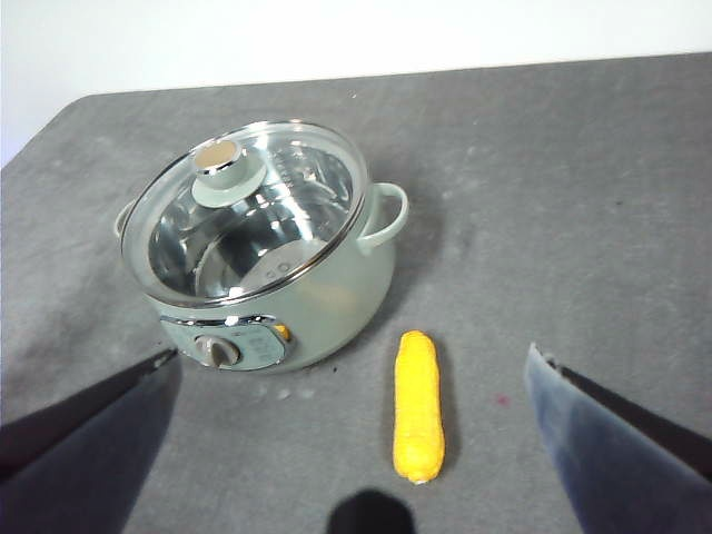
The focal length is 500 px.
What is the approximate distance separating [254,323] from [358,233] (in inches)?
4.52

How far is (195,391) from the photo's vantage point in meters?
0.511

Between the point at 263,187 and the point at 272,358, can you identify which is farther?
the point at 263,187

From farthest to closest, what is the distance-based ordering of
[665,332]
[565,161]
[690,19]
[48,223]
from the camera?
[48,223], [690,19], [565,161], [665,332]

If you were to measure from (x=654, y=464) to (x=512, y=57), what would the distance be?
0.769 m

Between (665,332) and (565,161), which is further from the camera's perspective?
(565,161)

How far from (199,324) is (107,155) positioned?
58.8 cm

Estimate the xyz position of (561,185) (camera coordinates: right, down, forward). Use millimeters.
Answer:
(223, -91, 571)

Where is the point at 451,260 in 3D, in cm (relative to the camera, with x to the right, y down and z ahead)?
(9.3, -0.5, 54.2)

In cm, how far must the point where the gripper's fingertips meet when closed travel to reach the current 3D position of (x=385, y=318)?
38.3

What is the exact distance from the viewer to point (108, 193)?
0.784 m

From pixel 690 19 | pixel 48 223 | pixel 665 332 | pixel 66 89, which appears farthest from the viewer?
pixel 66 89

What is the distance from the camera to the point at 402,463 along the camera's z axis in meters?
0.386

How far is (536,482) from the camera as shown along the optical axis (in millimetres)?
86

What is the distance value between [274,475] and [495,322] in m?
0.246

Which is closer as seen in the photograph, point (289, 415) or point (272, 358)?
point (272, 358)

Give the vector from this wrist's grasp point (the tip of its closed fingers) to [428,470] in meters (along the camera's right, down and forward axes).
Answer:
(0.049, 0.130, 0.249)

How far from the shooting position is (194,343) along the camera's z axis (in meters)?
0.432

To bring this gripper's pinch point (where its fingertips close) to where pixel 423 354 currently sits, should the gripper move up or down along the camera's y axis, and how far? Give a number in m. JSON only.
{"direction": "down", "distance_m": 0.053}

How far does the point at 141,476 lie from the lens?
69mm

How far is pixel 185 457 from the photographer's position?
82mm

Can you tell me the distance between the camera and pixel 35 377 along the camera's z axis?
57.7cm

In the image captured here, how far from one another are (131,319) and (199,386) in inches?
5.94

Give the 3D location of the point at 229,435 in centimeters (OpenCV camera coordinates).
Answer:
(-2.7, 3.4, 10.1)

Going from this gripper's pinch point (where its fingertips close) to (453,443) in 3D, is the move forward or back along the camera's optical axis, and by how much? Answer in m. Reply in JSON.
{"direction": "forward", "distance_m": 0.287}

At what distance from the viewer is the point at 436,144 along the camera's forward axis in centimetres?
67.0

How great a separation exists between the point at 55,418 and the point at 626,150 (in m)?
0.632
